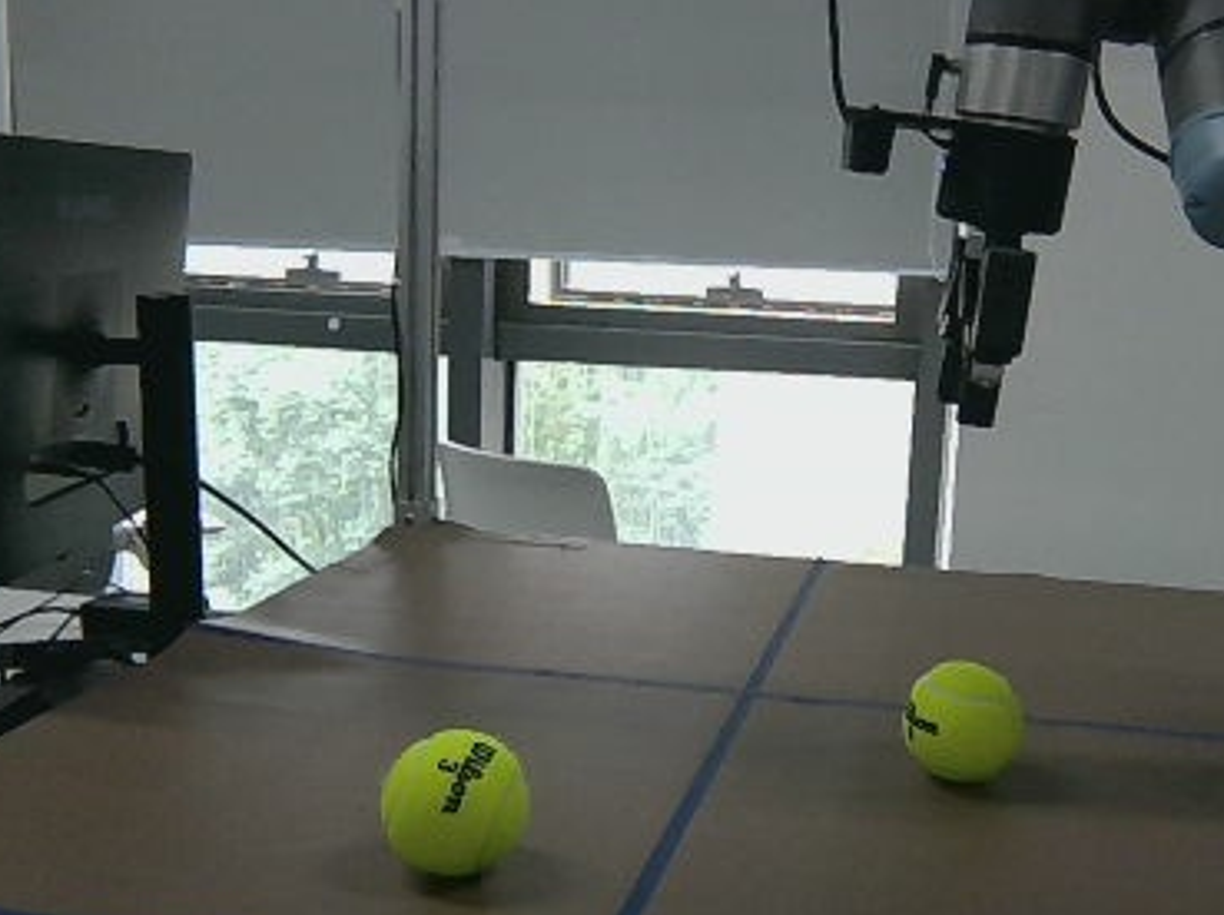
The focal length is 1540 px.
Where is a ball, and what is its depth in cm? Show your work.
Location: (456, 800)
Edges: (383, 803), (529, 803)
Size in the image = 529 - 383 = 146 px
Real size ≈ 6.6 cm
Depth = focal length * real size / size in the image = 1540 * 6.6 / 146 = 69.6 cm
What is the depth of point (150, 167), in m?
1.154
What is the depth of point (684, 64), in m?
1.774
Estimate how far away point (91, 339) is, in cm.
109.7
